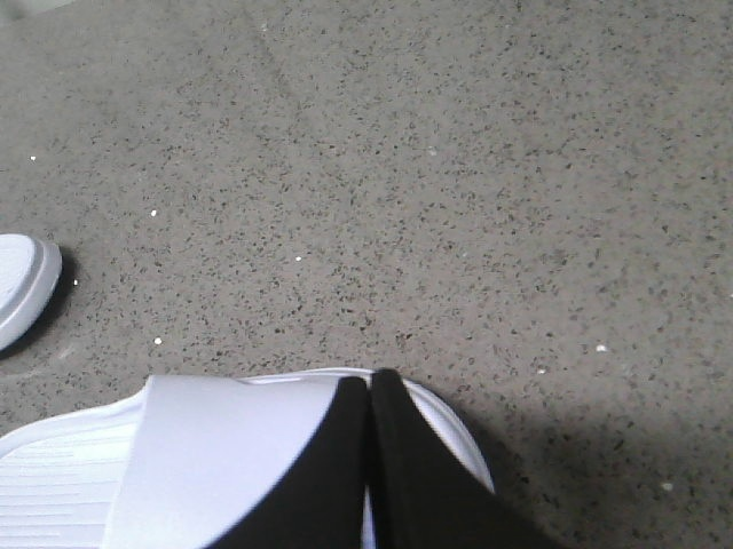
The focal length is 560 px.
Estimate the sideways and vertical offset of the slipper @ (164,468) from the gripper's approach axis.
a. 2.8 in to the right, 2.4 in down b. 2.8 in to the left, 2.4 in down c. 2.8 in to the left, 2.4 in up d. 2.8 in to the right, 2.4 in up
b

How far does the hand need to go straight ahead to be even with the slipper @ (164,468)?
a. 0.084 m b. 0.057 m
b

